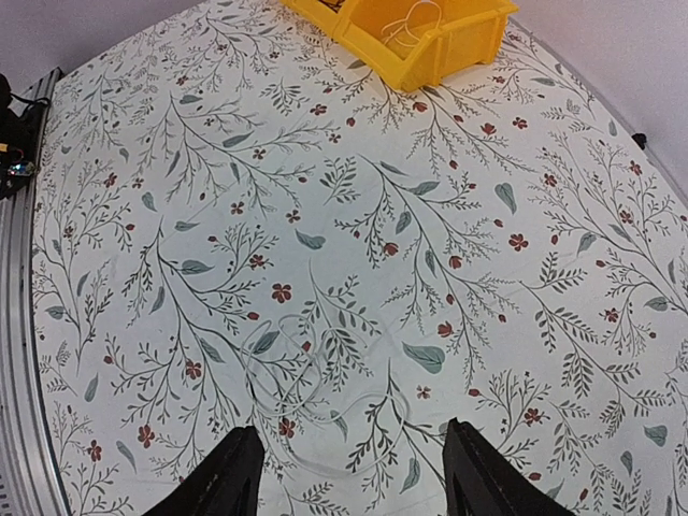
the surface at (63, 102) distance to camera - 44.2 cm
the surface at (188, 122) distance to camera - 37.6 cm
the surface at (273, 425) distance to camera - 24.6 cm
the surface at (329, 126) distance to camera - 35.2 cm
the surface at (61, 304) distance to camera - 29.8 cm
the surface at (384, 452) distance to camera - 23.3 cm
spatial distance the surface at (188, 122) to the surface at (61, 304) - 24.6 cm
